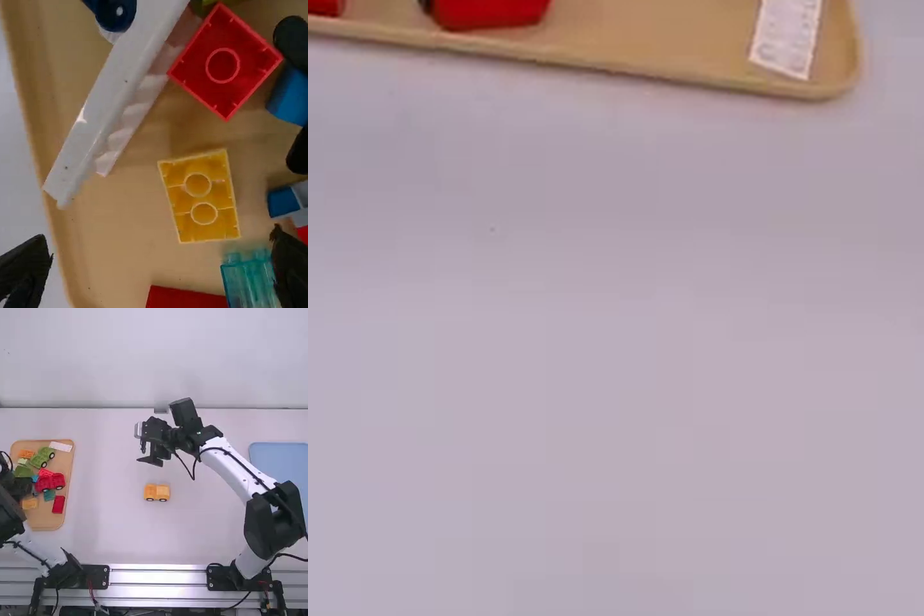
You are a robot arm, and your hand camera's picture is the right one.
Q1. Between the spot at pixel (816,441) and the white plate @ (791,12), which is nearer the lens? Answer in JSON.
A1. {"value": "spot at pixel (816,441)"}

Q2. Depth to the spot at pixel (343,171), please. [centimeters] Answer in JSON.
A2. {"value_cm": 38.4}

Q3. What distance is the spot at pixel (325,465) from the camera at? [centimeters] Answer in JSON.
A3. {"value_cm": 32.7}

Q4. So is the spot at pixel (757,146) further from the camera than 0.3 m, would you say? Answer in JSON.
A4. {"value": true}

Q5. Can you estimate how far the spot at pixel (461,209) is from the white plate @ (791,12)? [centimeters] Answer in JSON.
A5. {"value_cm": 21.0}

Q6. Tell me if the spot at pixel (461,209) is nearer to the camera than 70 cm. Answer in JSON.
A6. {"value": true}

